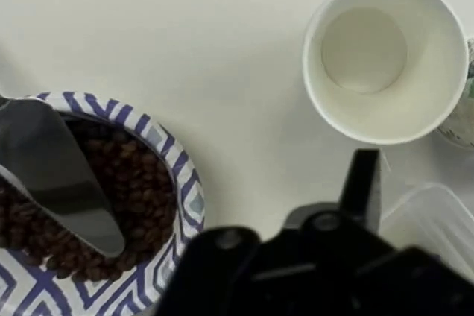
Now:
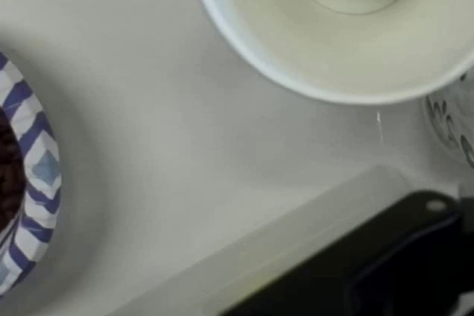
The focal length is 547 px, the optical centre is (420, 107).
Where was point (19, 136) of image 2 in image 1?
[182, 185]
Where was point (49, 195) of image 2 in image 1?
[199, 221]
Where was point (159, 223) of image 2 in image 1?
hidden
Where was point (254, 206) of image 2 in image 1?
hidden
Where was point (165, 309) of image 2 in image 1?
hidden
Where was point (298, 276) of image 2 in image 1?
on the gripper
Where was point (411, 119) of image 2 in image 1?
[414, 155]
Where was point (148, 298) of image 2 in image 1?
hidden
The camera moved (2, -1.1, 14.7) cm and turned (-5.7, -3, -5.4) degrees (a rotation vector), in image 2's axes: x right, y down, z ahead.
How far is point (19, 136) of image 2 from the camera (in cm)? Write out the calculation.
Match in image 1: (182, 185)
Lens distortion: small
Without the rotation = (182, 185) rotated by (5.7, 3, 5.4) degrees = (213, 108)
Disparity in x = 213 − 19 = 194 px
Pixels from centre = 213 − 420 = -207 px
Depth = (focal length × move right − pixels from centre × move ahead) / disparity = (547 × 2 − (-207) × 14.7) / 194 = (1094 − (-3042.9)) / 194 = 4136.9 / 194 = 21.3 cm
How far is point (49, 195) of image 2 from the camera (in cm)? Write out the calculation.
Match in image 1: (199, 221)
Lens distortion: small
Without the rotation = (199, 221) rotated by (5.7, 3, 5.4) degrees = (228, 144)
Disparity in x = 228 − 49 = 179 px
Pixels from centre = 228 − 420 = -192 px
Depth = (focal length × move right − pixels from centre × move ahead) / disparity = (547 × 2 − (-192) × 14.7) / 179 = (1094 − (-2822.4)) / 179 = 3916.4 / 179 = 21.9 cm
